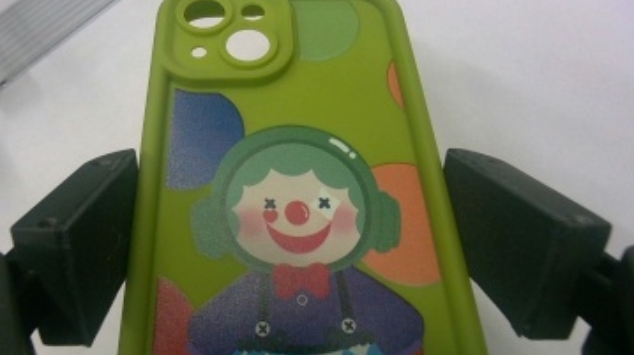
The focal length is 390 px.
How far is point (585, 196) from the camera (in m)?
0.126
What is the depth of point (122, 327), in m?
0.073
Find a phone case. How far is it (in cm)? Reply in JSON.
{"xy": [297, 290], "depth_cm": 7.6}
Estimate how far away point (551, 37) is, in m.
0.159
